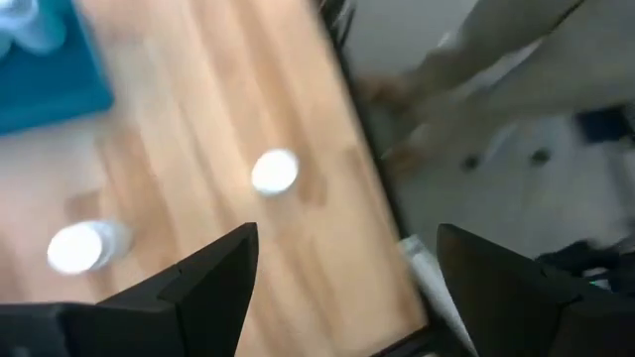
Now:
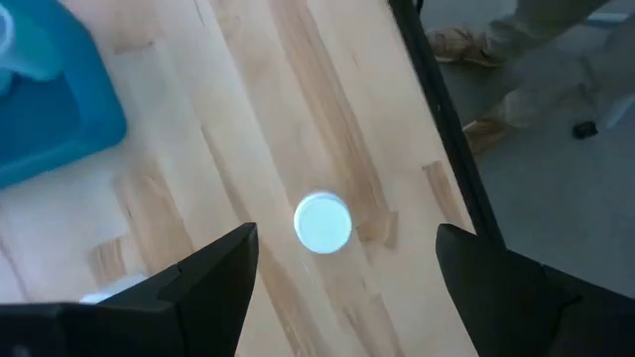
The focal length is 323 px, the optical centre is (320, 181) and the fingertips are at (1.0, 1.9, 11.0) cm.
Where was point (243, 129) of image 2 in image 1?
[213, 109]
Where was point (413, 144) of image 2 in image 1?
[337, 133]
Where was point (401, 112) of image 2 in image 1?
[330, 110]
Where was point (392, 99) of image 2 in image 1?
[324, 100]
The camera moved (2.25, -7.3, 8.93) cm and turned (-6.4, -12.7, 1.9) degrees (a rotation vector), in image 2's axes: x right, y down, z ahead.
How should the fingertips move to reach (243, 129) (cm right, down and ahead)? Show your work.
Same point in image 1: (213, 109)
Lens distortion: small
Without the rotation = (213, 109) rotated by (6.4, 12.7, -1.9) degrees = (283, 77)
Disparity in y = 77 - 129 = -52 px
Pixels from centre = 77 - 181 = -104 px
Depth = (focal length · move down - pixels from centre · move ahead) / disparity = (323 · (-7.3) - (-104) · 8.93) / (-52) = (-2357.9 - (-928.72)) / (-52) = -1429.18 / (-52) = 27.5 cm
Right of the camera = (x - centre x) · depth / focal length = (243 - 320) · 27.5 / 323 = -6.6 cm
Down from the camera = (y - centre y) · depth / focal length = (129 - 181) · 27.5 / 323 = -4.4 cm
Offset = (right, down, depth) - fingertips = (-6.6, -4.4, 27.5) - (1.0, 1.9, 11.0) = (-7.6, -6.3, 16.5) cm
Between the fingers? no
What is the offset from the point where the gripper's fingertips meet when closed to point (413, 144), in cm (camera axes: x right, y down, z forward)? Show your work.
Same point in image 1: (337, 133)
Lens distortion: small
Without the rotation = (337, 133) rotated by (6.4, 12.7, -1.9) degrees = (410, 91)
Disparity in y = 91 - 144 = -53 px
Pixels from centre = 91 - 181 = -90 px
Depth = (focal length · move down - pixels from centre · move ahead) / disparity = (323 · (-7.3) - (-90) · 8.93) / (-53) = (-2357.9 - (-803.7)) / (-53) = -1554.2 / (-53) = 29.3 cm
Right of the camera = (x - centre x) · depth / focal length = (413 - 320) · 29.3 / 323 = 8.4 cm
Down from the camera = (y - centre y) · depth / focal length = (144 - 181) · 29.3 / 323 = -3.4 cm
Offset = (right, down, depth) - fingertips = (8.4, -3.4, 29.3) - (1.0, 1.9, 11.0) = (7.4, -5.3, 18.3) cm
Between the fingers? no
